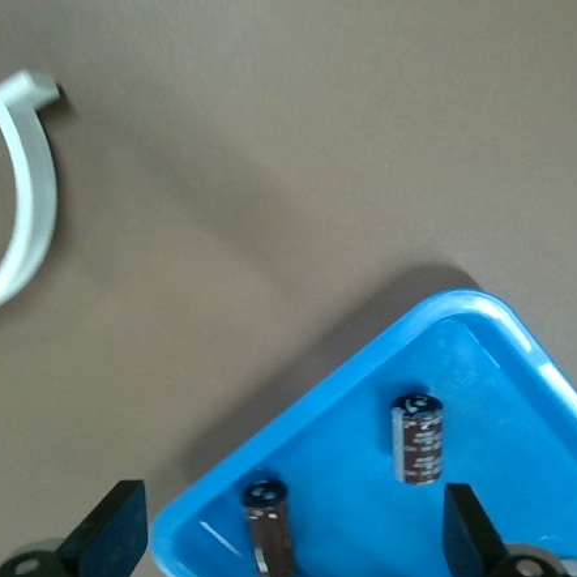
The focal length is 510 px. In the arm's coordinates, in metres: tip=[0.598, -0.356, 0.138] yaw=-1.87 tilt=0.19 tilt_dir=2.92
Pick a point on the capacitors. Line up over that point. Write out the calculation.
Capacitors: at (421, 437)
Where the gripper would land: (305, 356)
Offset right in the picture ≈ 0.066 m
Offset up in the picture ≈ -0.039 m
Picture right, in the arm's axes = (cos(yaw), sin(yaw)) = (cos(-1.87), sin(-1.87)) = (-0.295, -0.956)
Picture up, in the arm's axes = (-sin(yaw), cos(yaw)) = (0.956, -0.295)
Move = offset right · picture right + offset up · picture up = 0.066 · (-0.295, -0.956) + (-0.039) · (0.956, -0.295) = (-0.057, -0.052) m
Goal = tip + move = (0.598, -0.356) + (-0.057, -0.052) = (0.541, -0.408) m
Length of the move = √((-0.057)² + (-0.052)²) = 0.077 m
Lined up already (within 0.02 m)? 0.077 ≥ 0.02, so no
